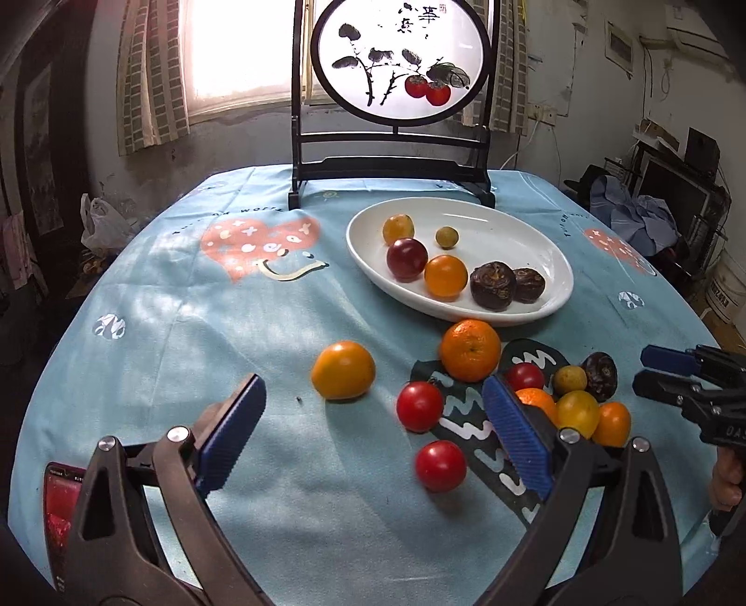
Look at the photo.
Can you tell whether the orange tomato is broader than 0.91 inches?

Yep.

depth of the white oval plate

14 inches.

Can you measure the black framed round screen located at x=401, y=60 to the mandarin located at x=471, y=349?

18 inches.

Which has the lower depth value, the black framed round screen or the orange tomato?

The orange tomato.

